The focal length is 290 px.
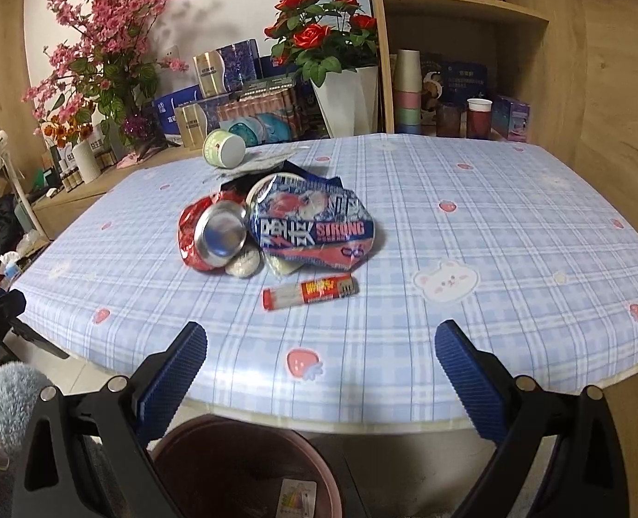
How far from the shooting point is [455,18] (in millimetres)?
571

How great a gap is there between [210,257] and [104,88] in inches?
41.05

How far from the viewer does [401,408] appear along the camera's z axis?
17.7 cm

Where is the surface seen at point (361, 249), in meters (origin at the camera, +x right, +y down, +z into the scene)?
(0.042, -0.009, 0.281)

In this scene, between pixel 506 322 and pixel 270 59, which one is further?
pixel 270 59

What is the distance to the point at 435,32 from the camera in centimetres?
63.5

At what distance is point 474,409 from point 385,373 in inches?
5.01

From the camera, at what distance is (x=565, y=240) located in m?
0.261

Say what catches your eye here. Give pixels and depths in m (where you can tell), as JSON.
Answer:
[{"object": "crushed red can", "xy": [213, 236], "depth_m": 0.265}, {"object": "small red tube", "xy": [310, 291], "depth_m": 0.255}, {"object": "brown bin", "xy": [247, 486]}, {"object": "green paper cup", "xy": [224, 149], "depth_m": 0.524}, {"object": "blue snack bag", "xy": [317, 227], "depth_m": 0.285}, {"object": "blue plaid table", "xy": [507, 236], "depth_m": 0.286}]

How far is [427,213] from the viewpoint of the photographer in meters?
0.343

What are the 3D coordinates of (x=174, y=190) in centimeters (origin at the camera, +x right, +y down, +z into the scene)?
(-30.6, -14.2, 53.4)

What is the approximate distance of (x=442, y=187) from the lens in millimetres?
392

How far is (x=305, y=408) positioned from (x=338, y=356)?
0.049m

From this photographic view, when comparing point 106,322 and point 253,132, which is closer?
point 106,322

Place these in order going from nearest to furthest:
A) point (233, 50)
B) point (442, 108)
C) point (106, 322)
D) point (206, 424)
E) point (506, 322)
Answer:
point (506, 322) < point (106, 322) < point (206, 424) < point (442, 108) < point (233, 50)

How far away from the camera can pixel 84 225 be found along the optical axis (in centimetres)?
49.9

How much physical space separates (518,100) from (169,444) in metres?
1.084

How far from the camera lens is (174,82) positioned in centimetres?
91.6
